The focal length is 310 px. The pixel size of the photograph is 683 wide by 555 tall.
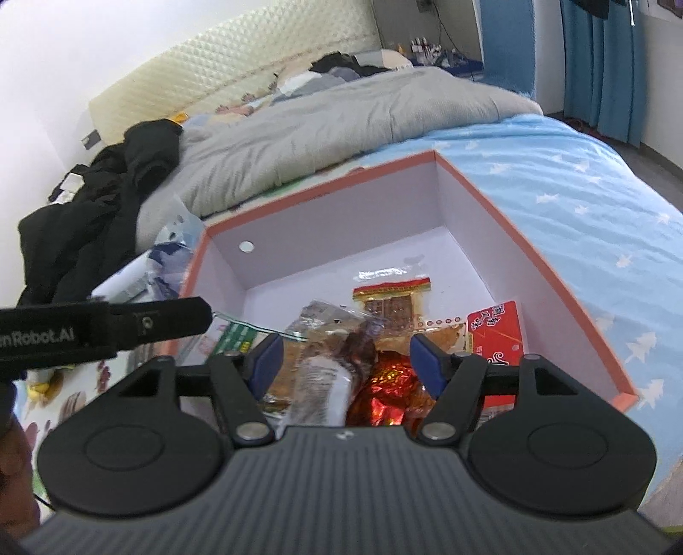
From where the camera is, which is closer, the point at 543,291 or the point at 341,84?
the point at 543,291

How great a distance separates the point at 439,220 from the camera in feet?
1.356

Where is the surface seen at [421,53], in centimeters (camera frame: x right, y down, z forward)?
(45.0, -127.3, 155.9)

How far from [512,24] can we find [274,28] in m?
1.244

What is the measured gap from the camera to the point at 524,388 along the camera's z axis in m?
0.066

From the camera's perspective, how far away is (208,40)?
1316mm

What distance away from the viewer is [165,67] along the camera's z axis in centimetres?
132.6

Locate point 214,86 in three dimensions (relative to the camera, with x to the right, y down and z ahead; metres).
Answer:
(-0.747, -1.010, 1.481)

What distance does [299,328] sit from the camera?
312 mm

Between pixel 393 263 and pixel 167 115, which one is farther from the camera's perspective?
pixel 167 115

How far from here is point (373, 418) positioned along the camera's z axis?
22.1 centimetres

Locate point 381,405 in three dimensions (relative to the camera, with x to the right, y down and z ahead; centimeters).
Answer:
(2.7, 10.7, 22.4)

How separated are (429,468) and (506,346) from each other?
0.213 metres

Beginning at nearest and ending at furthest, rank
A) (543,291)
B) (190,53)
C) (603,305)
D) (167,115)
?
(543,291) < (603,305) < (190,53) < (167,115)

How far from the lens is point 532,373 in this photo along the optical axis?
2.86 inches

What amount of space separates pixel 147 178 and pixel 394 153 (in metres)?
0.560

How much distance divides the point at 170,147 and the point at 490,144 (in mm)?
714

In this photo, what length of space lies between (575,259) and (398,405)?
283mm

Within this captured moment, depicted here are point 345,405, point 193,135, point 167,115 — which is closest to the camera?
point 345,405

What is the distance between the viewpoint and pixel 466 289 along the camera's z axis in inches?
13.19

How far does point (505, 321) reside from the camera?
0.241 m

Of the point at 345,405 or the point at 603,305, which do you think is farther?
the point at 603,305

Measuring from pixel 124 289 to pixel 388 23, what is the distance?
189.6 cm
